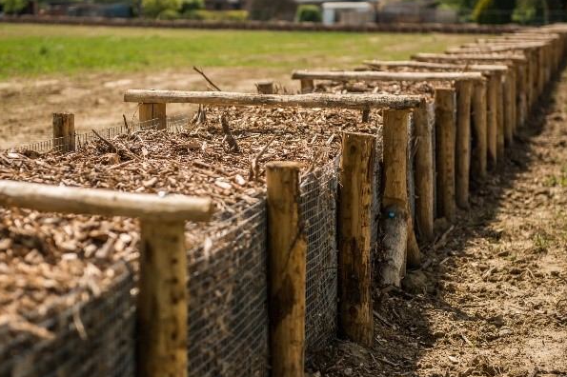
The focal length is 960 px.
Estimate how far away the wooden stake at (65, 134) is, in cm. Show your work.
Edges: (63, 112), (64, 152)
Physical size ≈ 31.6 cm
Apparent size = sqrt((64 - 63)^2 + (152 - 112)^2) = 40 px
Depth = focal length * physical size / apparent size = 960 * 31.6 / 40 = 758.4 cm
